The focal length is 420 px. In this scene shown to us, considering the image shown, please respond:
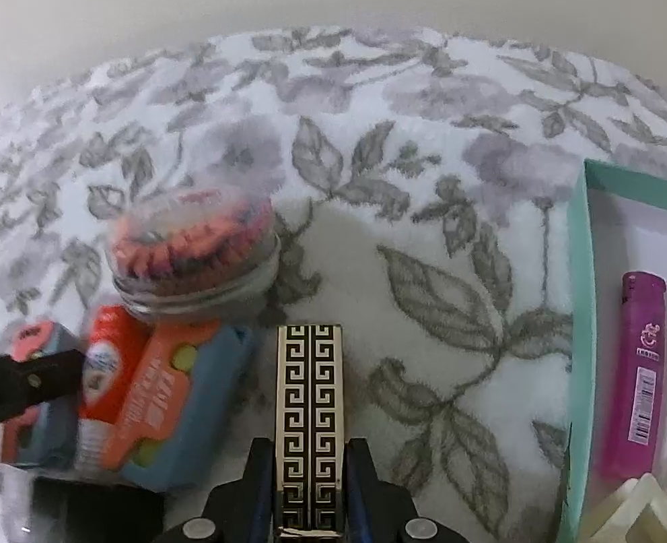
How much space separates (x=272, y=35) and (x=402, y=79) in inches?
6.07

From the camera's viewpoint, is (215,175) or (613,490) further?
(215,175)

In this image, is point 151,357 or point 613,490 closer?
point 613,490

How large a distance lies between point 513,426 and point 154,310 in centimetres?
13.1

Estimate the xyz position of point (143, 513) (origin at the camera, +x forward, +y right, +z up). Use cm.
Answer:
(11.3, -6.5, -8.1)

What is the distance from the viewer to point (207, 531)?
0.068 meters

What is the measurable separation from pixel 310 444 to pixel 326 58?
26.6 centimetres

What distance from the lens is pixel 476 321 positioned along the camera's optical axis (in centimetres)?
14.5

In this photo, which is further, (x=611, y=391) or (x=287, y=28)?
(x=287, y=28)

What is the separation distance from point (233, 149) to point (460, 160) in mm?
123

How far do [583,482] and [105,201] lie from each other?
0.921ft

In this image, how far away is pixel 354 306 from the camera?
158 millimetres

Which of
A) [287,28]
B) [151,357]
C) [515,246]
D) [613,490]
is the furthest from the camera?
[287,28]

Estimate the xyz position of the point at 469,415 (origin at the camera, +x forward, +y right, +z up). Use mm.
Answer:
(127, 46, -46)

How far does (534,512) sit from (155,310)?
0.481 feet

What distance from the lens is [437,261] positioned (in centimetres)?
16.3

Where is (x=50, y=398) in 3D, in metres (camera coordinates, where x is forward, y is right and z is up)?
(0.123, -0.106, -0.044)

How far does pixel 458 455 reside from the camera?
0.120 meters

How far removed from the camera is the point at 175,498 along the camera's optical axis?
0.410ft

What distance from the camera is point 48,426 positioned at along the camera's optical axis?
0.393ft

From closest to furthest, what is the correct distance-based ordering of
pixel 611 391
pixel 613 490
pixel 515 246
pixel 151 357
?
pixel 613 490, pixel 611 391, pixel 151 357, pixel 515 246

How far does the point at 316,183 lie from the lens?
0.658 feet

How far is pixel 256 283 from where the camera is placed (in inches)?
5.80
